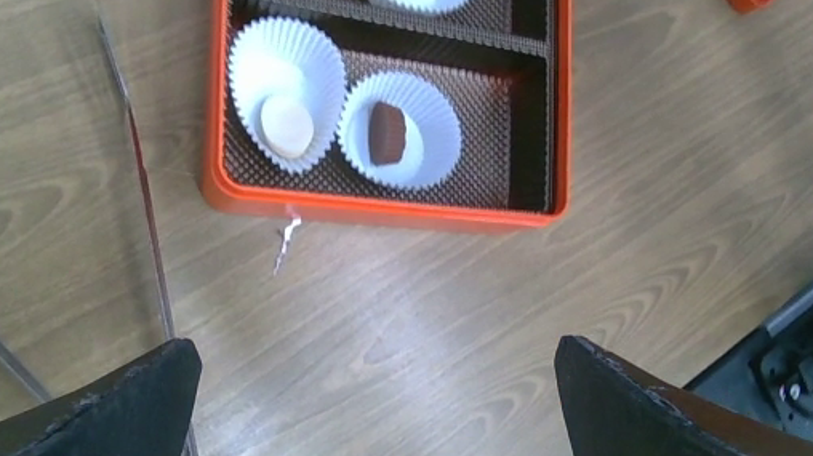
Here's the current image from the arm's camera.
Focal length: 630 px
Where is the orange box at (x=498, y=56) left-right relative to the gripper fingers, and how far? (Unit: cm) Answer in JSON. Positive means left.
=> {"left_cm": -7.3}
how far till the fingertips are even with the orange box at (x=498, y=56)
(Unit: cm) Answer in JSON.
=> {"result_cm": 25.9}
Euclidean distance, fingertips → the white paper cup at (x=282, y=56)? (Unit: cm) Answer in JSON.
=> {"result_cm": 22.8}
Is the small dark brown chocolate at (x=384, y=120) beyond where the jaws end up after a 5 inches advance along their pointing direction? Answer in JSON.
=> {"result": true}
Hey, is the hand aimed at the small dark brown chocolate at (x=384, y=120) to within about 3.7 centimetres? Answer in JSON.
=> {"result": false}
